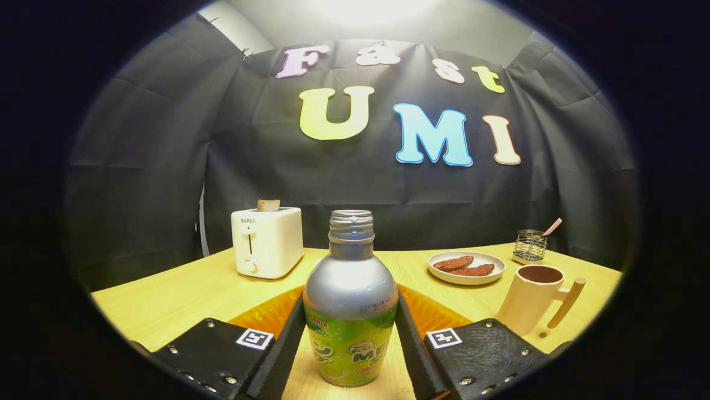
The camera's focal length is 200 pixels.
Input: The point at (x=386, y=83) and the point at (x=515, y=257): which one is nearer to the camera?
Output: The point at (x=515, y=257).
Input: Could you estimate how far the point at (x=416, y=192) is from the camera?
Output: 675 millimeters.
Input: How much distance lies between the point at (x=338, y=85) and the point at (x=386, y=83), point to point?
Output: 207 millimeters.
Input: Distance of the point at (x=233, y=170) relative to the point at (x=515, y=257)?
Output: 1079 millimeters.
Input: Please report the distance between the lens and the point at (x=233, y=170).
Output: 713 millimeters.
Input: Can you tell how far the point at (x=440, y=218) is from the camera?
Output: 671 millimeters.
